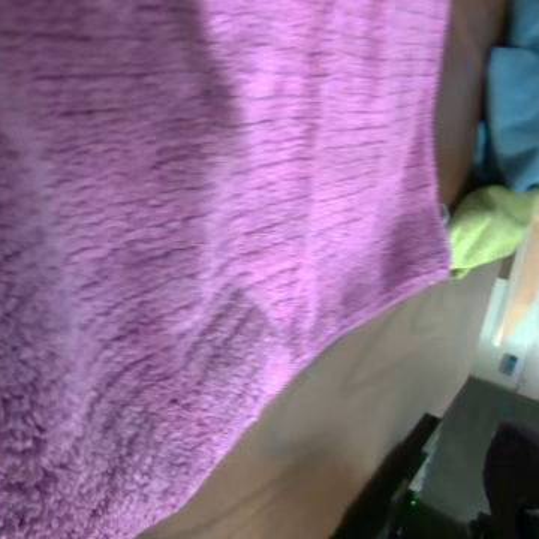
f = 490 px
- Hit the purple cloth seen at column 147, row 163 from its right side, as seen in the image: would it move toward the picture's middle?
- no
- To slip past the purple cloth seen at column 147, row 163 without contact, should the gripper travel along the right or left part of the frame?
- right
